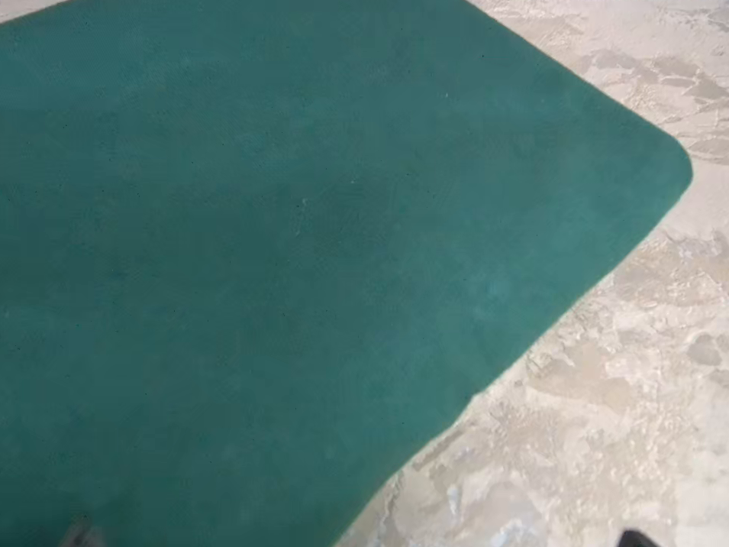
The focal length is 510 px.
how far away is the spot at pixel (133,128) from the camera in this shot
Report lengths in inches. It's roughly 6.6 inches from the lens.
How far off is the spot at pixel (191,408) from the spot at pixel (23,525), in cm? Just about 3.6 centimetres.
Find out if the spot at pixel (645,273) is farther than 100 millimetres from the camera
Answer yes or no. Yes.
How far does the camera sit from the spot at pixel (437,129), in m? The spot at pixel (437,129) sits about 0.181 metres away.
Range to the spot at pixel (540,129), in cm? Around 18.9 centimetres.
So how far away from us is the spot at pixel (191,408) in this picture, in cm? Roughly 11.5 centimetres.
